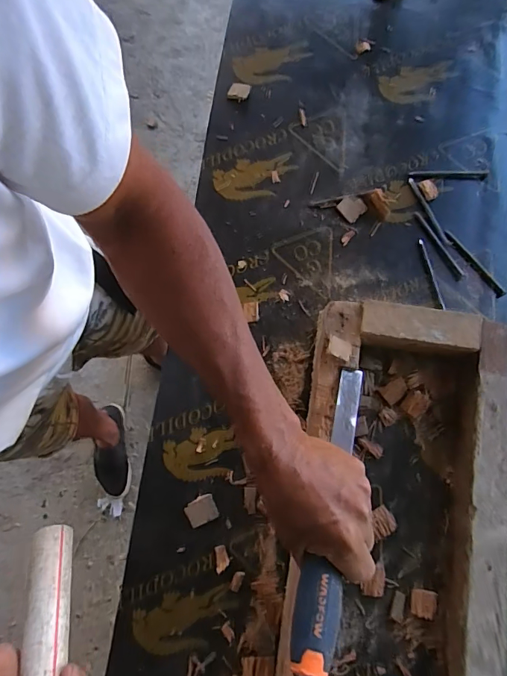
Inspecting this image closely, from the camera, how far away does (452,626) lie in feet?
1.346

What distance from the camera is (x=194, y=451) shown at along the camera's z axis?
0.469m

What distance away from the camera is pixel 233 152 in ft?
1.793

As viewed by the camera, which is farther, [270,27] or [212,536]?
[270,27]

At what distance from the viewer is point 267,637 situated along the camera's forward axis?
1.428 feet

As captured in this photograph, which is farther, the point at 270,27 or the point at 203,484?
the point at 270,27

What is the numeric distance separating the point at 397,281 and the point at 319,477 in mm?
279

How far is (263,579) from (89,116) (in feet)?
1.443

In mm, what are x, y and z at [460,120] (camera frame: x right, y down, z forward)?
(273, -286, 553)

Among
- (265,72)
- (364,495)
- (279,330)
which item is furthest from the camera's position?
(265,72)

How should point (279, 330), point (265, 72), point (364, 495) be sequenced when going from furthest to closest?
point (265, 72)
point (279, 330)
point (364, 495)

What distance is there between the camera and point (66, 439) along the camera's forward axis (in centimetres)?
79.1

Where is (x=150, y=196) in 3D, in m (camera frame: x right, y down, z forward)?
(-0.070, -0.096, 0.285)

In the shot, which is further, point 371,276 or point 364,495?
point 371,276

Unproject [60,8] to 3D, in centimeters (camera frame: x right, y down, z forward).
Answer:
(-9.1, -15.6, 19.9)

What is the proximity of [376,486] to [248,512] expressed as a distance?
14.1cm

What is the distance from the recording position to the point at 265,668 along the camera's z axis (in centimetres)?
41.9

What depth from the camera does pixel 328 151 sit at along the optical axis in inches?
21.26

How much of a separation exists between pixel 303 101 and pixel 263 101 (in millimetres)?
53

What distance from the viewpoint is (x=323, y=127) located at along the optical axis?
547 mm

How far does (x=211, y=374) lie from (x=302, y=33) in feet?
1.702

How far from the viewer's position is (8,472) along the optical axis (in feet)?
4.072

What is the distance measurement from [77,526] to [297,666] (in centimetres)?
111.9
